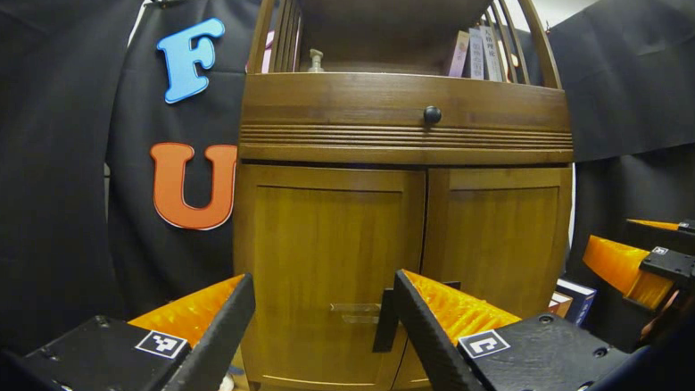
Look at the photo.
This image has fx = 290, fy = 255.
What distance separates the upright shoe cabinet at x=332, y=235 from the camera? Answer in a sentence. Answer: Judging by eye, the upright shoe cabinet at x=332, y=235 is 15.4 in from the camera.
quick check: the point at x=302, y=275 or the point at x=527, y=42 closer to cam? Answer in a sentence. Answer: Of the point at x=302, y=275 and the point at x=527, y=42, the camera is closer to the point at x=302, y=275.
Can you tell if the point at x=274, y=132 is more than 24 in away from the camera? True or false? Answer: false
